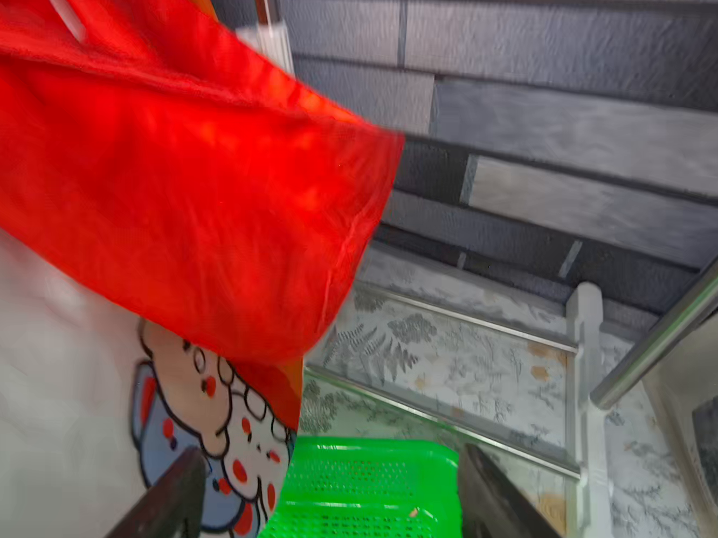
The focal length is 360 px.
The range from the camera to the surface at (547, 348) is 56.5 centimeters.
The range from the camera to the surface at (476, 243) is 64.5 centimeters.
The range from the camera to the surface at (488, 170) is 55.5 centimeters.
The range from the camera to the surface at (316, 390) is 52.2 centimeters.
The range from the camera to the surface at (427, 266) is 67.3 centimeters.
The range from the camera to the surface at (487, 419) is 49.9 centimeters.
